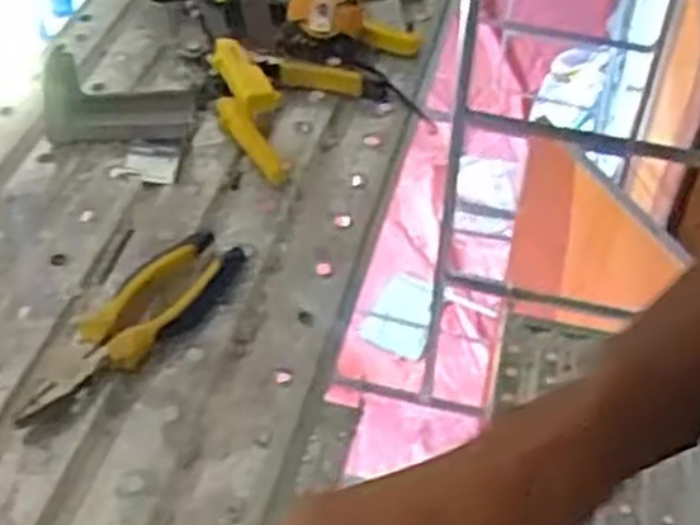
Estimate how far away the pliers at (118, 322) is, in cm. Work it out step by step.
Opposite edges: (14, 420), (244, 248)
True size across the line of sight ~ 21.0 cm
Apparent size = sqrt((244 - 14)**2 + (420 - 248)**2) = 287 px
Focal length ~ 960 px
Distance from the camera = focal length * true size / apparent size = 960 * 21.0 / 287 = 70.2 cm
